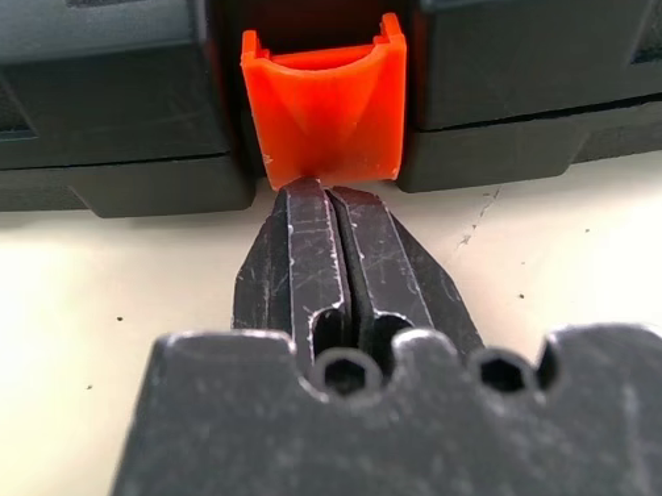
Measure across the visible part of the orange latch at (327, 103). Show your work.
True span ≈ 2.7 cm
Opposite edges: (251, 113), (405, 94)
Apparent span = sqrt((405 - 251)^2 + (113 - 94)^2) = 155 px
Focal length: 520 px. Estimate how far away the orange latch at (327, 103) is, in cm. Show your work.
Depth = focal length * true span / apparent span = 520 * 2.7 / 155 = 9.1 cm
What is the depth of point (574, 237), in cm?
11.5
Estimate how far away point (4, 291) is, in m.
0.12
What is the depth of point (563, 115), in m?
0.10
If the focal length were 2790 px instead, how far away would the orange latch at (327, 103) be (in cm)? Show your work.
Depth = focal length * true span / apparent span = 2790 * 2.7 / 155 = 48.6 cm
